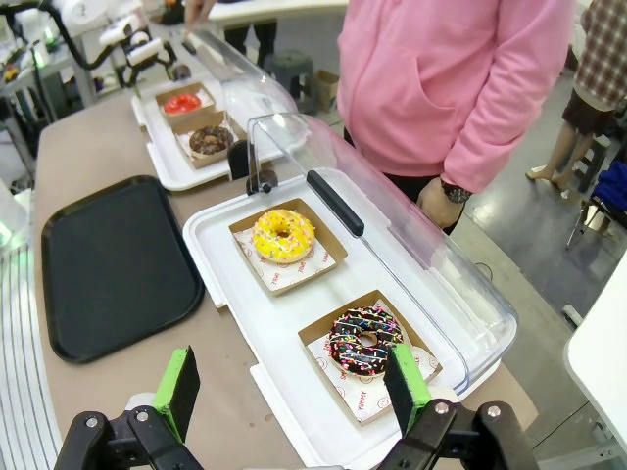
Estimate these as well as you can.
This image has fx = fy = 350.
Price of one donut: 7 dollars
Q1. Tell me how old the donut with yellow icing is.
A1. Can't tell from the photo.

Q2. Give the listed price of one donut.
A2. 7 dollars

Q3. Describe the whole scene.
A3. A table holds white trays with clear covers, and decorated donuts sit on them in small cardboard boxes next to an empty black tray. A person in a pink hoodie stands beside the table, and a gripper with green pads is visible at the bottom of the view. Another person and some equipment are in the background.

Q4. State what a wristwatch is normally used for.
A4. Telling the time.

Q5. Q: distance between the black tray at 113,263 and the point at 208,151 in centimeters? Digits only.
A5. 29.1

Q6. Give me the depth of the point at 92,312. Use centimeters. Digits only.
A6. 46.5

